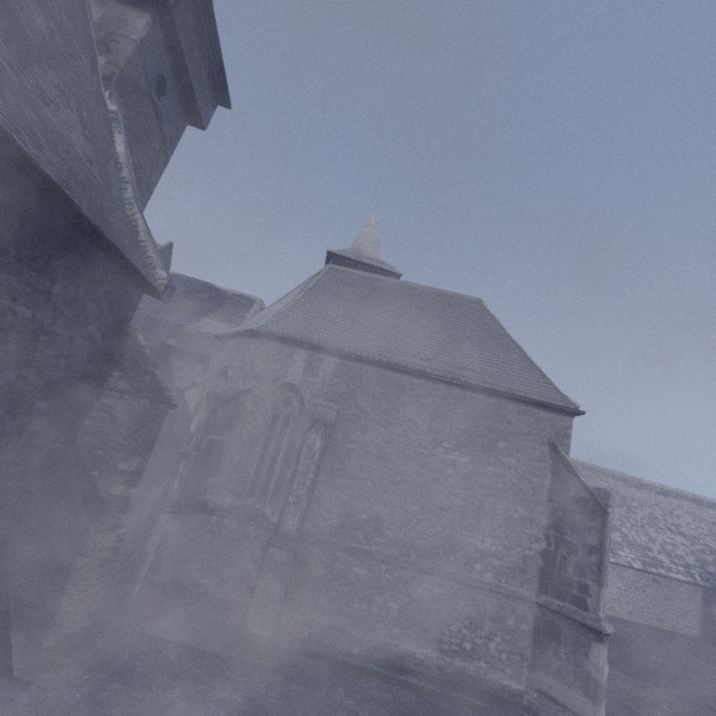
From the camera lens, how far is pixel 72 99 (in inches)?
245

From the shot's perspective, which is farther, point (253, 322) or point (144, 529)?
point (253, 322)

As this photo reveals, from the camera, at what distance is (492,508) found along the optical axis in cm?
997

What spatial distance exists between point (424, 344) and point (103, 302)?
8955 millimetres

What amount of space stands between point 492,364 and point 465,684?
336 inches

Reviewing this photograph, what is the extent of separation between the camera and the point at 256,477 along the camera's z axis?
10.6 m

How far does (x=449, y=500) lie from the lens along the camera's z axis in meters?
10.0

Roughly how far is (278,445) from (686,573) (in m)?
27.2

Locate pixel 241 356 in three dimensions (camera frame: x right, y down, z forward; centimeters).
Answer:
(-379, -5, 1159)

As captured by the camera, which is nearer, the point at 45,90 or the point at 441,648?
the point at 45,90

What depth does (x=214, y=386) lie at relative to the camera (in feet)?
40.5

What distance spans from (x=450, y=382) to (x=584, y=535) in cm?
513

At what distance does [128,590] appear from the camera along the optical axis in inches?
336

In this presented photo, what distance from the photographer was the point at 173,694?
6.39m

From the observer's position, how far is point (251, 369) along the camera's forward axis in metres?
11.2

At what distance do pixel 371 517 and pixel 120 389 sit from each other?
6989 mm

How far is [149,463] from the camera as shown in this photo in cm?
1171

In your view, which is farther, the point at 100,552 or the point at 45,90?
the point at 100,552

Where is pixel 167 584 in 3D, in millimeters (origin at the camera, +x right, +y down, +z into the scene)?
(-4879, 5794, 9156)

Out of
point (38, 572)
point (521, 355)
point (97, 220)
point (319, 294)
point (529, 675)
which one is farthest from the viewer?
point (319, 294)

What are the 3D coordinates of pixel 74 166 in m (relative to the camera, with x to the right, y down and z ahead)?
(-4.16, -2.81, 5.25)

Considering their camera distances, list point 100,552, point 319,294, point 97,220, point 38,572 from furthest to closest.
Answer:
point 319,294
point 100,552
point 38,572
point 97,220

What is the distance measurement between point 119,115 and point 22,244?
5.47 metres
